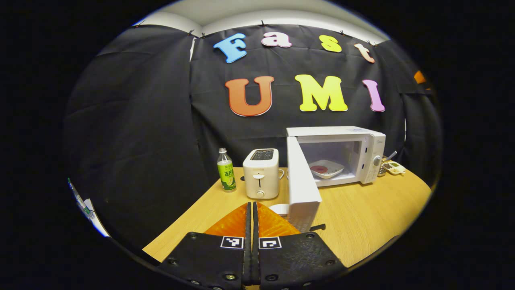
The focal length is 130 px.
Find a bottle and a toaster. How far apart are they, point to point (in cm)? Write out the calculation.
Bottle: pixel (224, 162), depth ≈ 46.1 cm
Toaster: pixel (262, 160), depth ≈ 43.3 cm
Offset across the image ≈ 13.8 cm
Depth offset = 46.1 − 43.3 = 2.8 cm
Distance = √(offset across the image² + depth offset²) = √(13.8² + 2.8²) = 14.1 cm
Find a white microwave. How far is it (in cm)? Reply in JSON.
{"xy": [342, 149], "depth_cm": 53.1}
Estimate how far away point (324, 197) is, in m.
0.385
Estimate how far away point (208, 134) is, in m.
0.792
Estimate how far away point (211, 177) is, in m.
0.867
